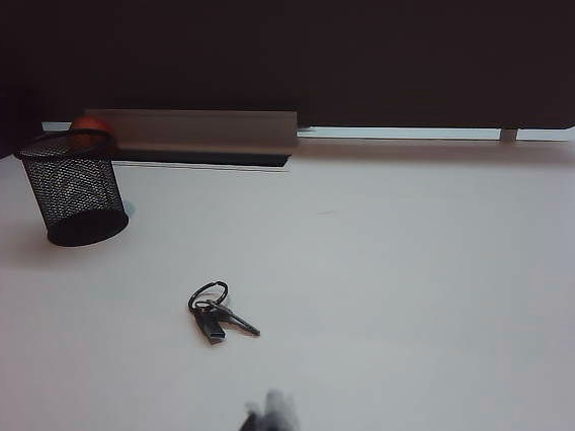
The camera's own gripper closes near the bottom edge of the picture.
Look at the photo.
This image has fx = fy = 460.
**Question:** For this image, determine the depth of the black basket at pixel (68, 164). Reply in plain English.
**Answer:** Measured from the camera, the black basket is 44.6 cm away.

**Question:** In which lateral direction, left or right, does the black basket sit relative to the gripper? Reply in plain English.
**Answer:** The side of the gripper that the black basket is on is the left.

